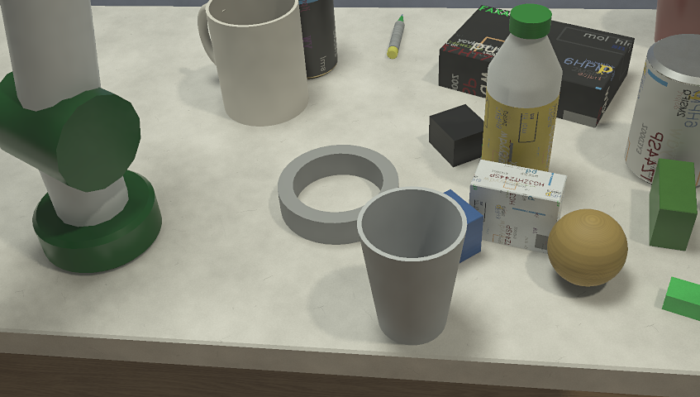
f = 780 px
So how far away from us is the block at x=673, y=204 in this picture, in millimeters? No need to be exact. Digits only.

583

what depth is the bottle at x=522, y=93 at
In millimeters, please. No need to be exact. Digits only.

583

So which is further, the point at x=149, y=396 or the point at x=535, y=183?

point at x=149, y=396

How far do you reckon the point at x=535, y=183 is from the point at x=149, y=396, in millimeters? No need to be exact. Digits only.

1068

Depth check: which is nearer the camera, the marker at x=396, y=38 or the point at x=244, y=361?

point at x=244, y=361

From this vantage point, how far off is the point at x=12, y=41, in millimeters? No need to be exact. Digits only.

522

